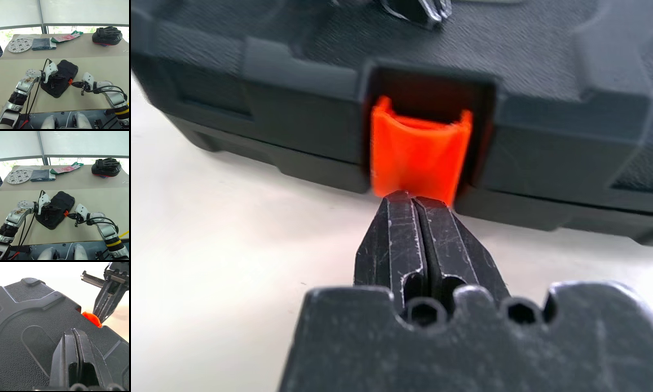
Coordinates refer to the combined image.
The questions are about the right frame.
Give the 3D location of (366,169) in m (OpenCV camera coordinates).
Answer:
(-0.008, -0.009, 0.117)

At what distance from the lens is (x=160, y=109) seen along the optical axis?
0.420ft

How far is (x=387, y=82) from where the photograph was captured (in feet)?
0.310

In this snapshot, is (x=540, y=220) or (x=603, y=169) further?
(x=540, y=220)

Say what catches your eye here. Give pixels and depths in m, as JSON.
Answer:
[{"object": "orange latch", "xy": [420, 154], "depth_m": 0.095}]

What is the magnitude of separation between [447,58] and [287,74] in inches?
1.85

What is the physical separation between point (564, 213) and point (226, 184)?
14.0 cm

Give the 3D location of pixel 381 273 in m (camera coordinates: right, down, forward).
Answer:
(-0.001, 0.015, 0.061)

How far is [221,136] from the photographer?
0.130 metres

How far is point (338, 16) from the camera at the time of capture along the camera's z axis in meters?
0.106

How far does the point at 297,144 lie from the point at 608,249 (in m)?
0.127

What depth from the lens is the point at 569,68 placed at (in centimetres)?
8.8

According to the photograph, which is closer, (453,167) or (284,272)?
(453,167)

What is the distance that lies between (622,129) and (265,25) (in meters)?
0.109

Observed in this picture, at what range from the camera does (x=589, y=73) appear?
8.7 centimetres

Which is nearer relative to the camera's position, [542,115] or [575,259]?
[542,115]

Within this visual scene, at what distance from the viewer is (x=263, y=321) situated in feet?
0.374

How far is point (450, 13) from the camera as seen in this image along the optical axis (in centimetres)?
10.3
